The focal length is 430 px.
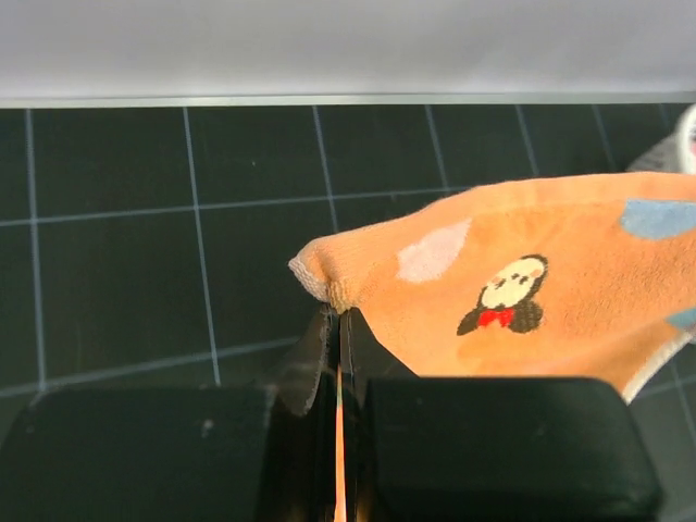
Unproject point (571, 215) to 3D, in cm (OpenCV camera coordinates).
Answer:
(9.9, -2.1, 18.9)

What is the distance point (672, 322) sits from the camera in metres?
0.20

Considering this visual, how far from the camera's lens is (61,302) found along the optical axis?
0.909ft

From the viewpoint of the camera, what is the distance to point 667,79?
0.48 metres

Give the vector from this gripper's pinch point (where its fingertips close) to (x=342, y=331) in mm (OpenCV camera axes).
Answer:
(1, 1, -30)

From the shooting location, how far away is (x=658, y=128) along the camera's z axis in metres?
0.49

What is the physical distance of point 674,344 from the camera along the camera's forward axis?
0.638ft

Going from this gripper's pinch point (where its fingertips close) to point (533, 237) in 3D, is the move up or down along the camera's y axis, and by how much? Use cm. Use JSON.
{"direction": "up", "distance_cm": 3.0}

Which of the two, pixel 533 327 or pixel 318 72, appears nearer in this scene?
pixel 533 327

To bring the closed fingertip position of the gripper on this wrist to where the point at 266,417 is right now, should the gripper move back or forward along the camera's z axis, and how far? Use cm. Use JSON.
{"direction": "back", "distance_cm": 11.3}

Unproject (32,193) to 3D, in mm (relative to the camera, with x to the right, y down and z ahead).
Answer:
(-215, -48, 287)

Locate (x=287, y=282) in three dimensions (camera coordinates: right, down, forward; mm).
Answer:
(-46, 14, 323)

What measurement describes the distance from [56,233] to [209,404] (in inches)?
12.42

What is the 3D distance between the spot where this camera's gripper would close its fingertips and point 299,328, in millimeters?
175

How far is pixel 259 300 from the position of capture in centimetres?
31.4

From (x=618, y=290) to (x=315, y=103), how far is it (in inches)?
10.70

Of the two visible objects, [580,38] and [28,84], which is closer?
[28,84]

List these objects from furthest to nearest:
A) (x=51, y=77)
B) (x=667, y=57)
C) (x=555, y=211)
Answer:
(x=667, y=57) > (x=51, y=77) > (x=555, y=211)

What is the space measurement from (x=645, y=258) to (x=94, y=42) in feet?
1.12

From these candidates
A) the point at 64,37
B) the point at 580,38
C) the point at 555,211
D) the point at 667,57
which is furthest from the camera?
the point at 667,57

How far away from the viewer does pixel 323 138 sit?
1.178ft

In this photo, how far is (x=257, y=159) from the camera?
0.34 m

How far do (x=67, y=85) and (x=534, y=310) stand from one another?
13.52 inches

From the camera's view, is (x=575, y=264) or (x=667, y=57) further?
(x=667, y=57)

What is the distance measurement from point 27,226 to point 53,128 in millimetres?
74

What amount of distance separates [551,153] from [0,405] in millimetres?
492

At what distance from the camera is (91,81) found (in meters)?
0.31
